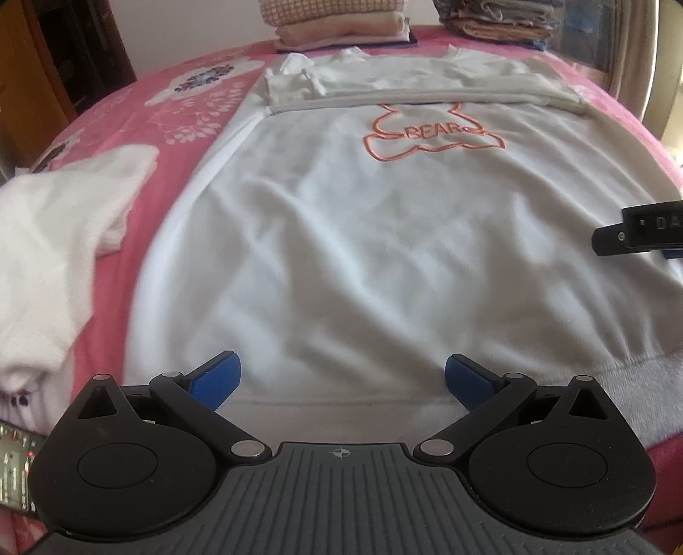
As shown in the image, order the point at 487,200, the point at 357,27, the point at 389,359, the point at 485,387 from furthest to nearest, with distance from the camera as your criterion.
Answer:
the point at 357,27
the point at 487,200
the point at 389,359
the point at 485,387

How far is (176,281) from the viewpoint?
19.1 cm

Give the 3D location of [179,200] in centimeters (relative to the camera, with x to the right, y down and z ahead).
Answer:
(-12.8, -6.3, 22.3)

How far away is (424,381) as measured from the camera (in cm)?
14.5

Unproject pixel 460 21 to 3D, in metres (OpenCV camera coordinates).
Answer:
(0.246, -0.540, 0.468)

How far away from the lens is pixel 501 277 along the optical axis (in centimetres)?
17.1

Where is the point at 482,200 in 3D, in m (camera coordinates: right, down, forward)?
(0.099, -0.057, 0.207)

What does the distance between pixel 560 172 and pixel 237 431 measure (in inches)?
11.30

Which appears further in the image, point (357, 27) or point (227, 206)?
point (357, 27)

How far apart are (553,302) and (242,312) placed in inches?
7.00

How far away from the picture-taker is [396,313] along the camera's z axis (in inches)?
6.55

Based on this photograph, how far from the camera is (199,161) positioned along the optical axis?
28.0 centimetres

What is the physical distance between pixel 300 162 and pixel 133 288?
16.5cm

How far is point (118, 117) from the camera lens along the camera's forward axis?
0.463 metres

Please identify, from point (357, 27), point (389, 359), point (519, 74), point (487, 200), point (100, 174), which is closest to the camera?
point (389, 359)

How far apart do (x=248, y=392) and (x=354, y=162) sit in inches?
7.43

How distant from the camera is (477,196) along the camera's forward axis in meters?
0.211

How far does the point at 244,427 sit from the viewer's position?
0.137 metres

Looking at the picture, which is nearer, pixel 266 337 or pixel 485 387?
pixel 485 387

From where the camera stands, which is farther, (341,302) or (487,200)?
(487,200)

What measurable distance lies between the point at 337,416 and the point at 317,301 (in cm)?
6.3

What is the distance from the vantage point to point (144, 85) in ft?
1.962

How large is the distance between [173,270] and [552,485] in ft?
0.734
